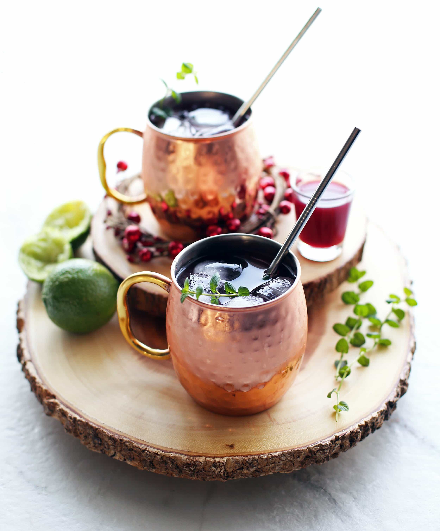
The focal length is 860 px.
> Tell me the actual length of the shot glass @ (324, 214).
7.1 centimeters
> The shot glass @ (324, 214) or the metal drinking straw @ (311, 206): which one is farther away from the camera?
the shot glass
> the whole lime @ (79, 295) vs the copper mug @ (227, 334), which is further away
the whole lime
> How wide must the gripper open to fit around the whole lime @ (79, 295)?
5.5 centimeters
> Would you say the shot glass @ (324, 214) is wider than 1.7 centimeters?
yes
